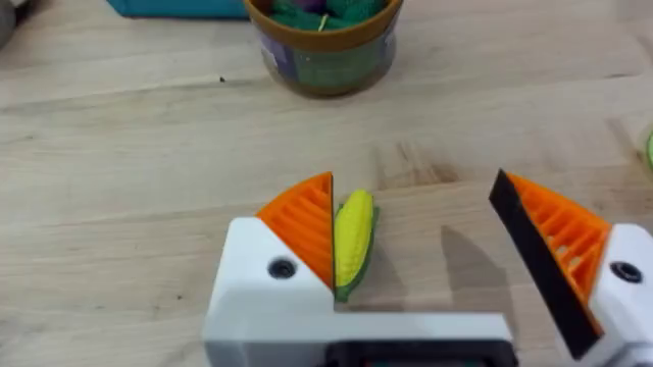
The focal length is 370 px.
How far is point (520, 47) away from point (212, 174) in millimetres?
231

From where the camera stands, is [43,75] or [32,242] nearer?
[32,242]

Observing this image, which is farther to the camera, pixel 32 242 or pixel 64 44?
pixel 64 44

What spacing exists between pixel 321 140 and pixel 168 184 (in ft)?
0.338

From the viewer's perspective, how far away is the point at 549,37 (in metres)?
0.262

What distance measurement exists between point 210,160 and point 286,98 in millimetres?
66

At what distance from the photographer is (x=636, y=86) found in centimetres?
26.7

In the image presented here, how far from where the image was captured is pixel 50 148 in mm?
251

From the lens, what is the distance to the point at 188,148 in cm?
24.6

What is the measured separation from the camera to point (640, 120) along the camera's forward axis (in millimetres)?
258

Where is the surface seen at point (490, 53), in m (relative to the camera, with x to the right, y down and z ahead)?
(0.118, -0.095, 0.263)

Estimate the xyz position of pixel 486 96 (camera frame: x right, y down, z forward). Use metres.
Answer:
(0.114, -0.064, 0.260)

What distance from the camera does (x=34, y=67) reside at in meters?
0.255

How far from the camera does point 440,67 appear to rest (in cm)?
26.3

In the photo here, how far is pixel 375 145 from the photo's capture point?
0.813 feet

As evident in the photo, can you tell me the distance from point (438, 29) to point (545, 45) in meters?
0.079

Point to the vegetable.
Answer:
(353, 242)
